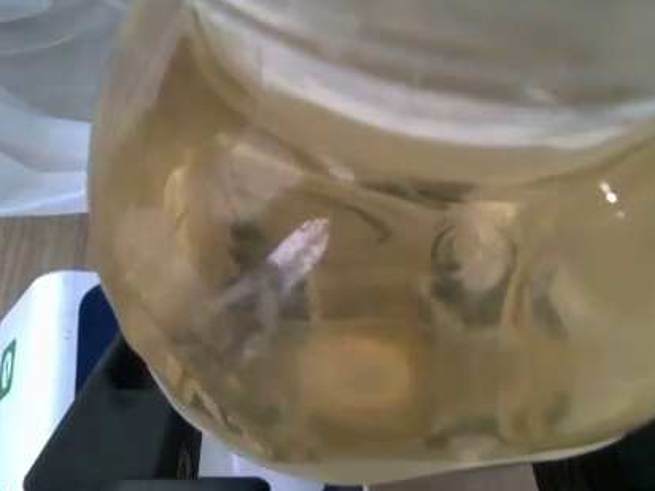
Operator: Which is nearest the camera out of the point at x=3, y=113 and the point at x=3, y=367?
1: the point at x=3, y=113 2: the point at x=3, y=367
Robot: 2
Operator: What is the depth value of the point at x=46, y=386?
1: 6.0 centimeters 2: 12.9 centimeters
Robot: 2
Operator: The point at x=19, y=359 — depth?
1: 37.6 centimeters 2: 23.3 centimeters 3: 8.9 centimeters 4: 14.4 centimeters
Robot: 4
